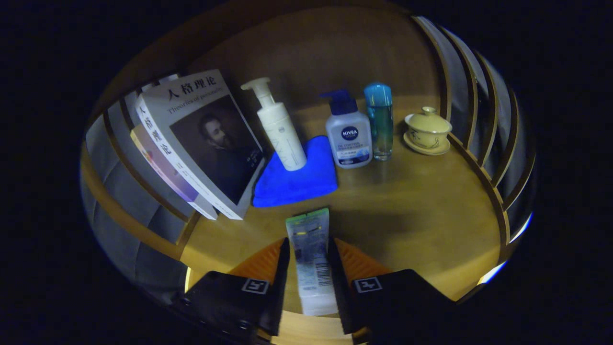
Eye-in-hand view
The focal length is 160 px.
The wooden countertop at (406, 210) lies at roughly 16 cm from the camera.
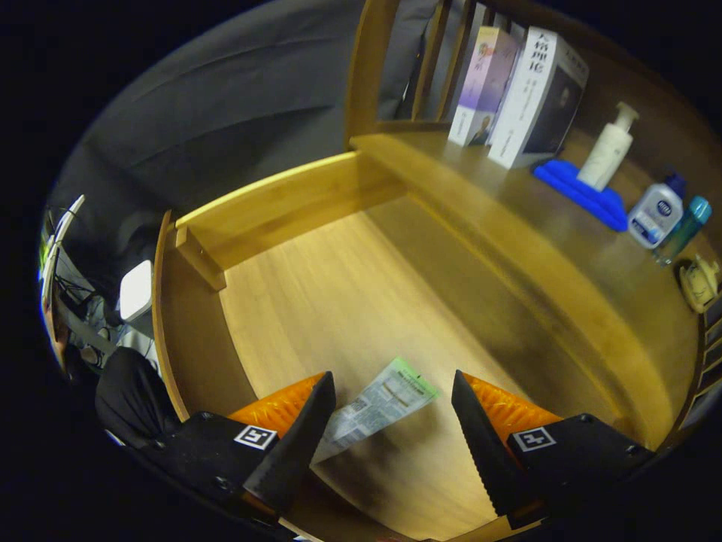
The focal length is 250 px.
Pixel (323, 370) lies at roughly 20 cm from the camera.
